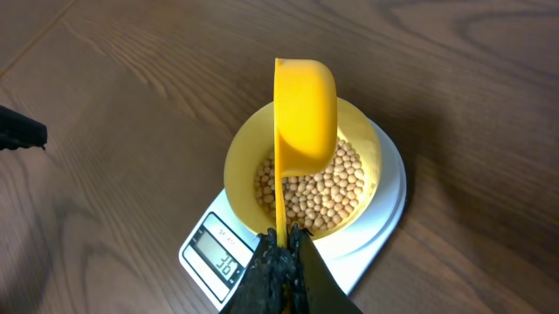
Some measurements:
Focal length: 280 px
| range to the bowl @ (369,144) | 20.3 cm |
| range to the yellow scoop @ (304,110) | 12.1 cm |
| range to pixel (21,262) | 37.8 cm |
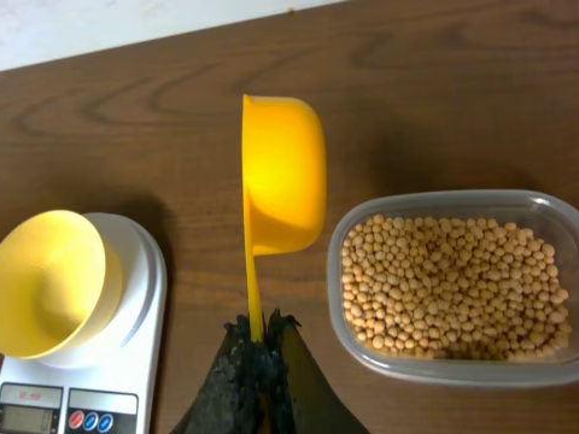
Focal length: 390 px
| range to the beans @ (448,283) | 27.3 cm |
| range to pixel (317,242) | 35.3 cm |
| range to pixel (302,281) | 34.2 cm |
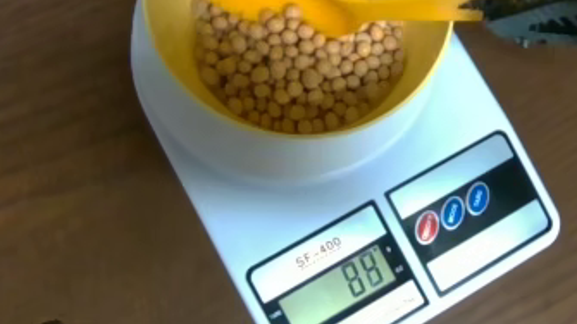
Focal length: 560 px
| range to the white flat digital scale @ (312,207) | 25.4 cm |
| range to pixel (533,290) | 26.7 cm |
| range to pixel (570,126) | 28.4 cm |
